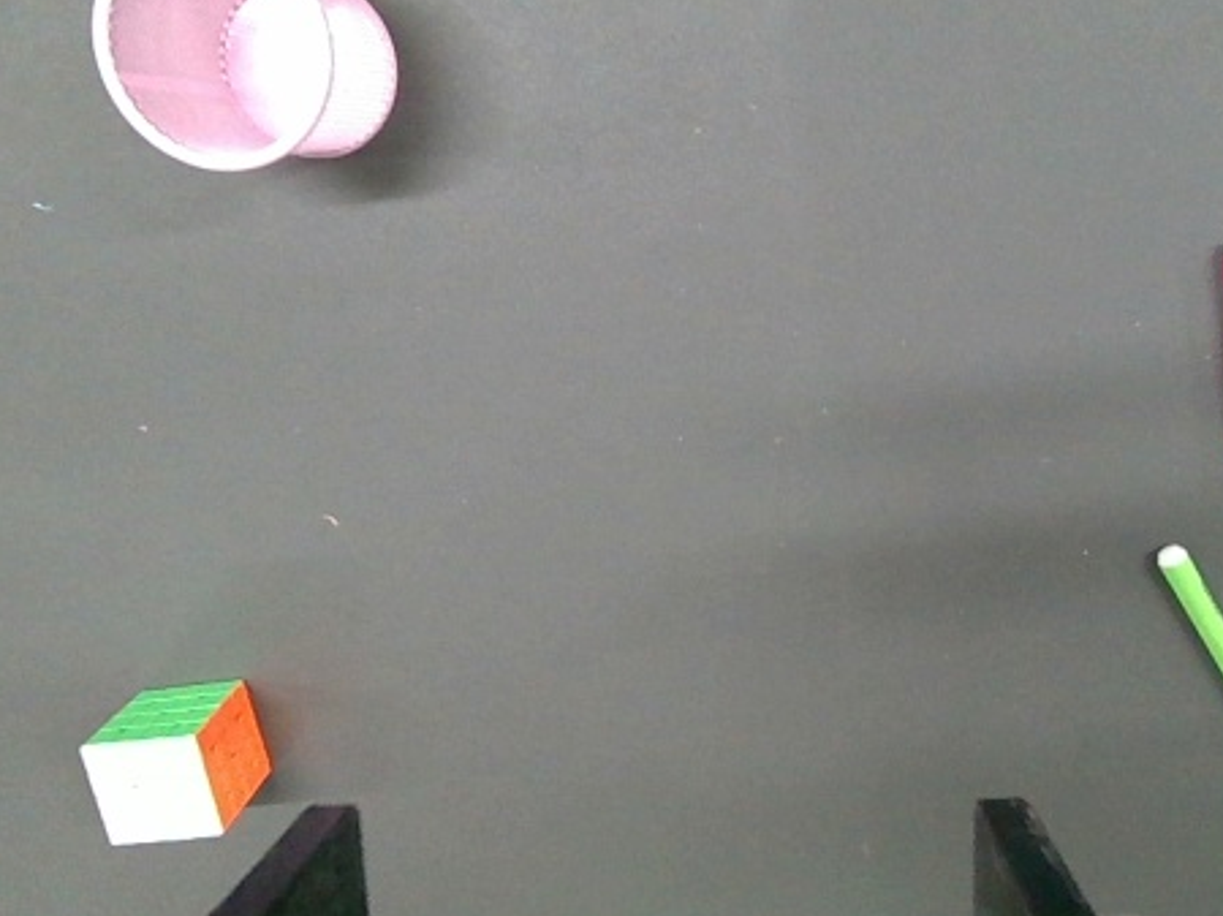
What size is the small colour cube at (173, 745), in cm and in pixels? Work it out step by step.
Actual size ~ 8.5 cm
Opposite edges: (165, 688), (188, 838)
Size in the image = sqrt((188 - 165)**2 + (838 - 688)**2) = 152 px
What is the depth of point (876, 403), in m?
0.54
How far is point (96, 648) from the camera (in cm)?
58.2
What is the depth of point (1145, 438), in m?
0.54
